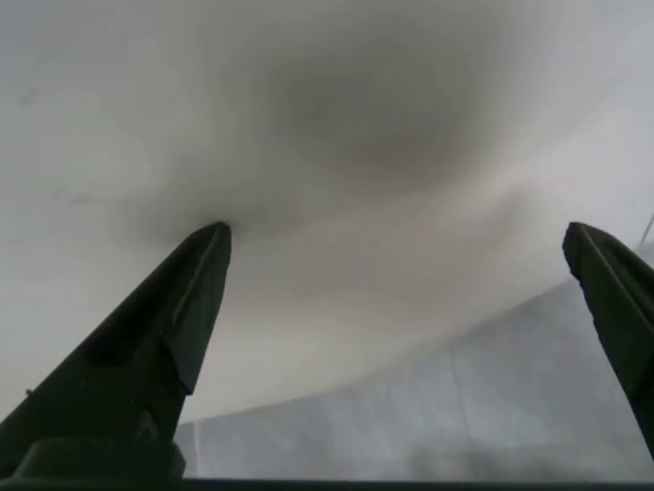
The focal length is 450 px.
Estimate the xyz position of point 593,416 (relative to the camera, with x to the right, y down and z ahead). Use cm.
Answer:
(35.5, 22.9, 56.4)

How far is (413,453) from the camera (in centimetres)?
69.7

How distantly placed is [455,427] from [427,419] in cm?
4.7

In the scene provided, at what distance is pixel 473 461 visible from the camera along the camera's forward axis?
25.41 inches

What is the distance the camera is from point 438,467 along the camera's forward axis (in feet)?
2.208

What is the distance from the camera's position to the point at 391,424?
2.376 ft

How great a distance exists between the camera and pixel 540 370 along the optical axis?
61.0 centimetres

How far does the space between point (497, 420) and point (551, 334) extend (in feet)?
0.486

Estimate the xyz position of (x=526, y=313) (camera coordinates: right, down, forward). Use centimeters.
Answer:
(29.3, 9.9, 63.2)

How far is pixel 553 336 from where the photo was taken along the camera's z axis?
0.607 metres

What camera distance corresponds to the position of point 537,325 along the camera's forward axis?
62.0 centimetres

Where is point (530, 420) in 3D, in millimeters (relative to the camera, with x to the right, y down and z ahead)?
(288, 248, 607)

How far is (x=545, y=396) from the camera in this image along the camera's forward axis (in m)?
0.601

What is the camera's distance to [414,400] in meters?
0.707

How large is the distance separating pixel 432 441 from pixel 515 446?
126 mm
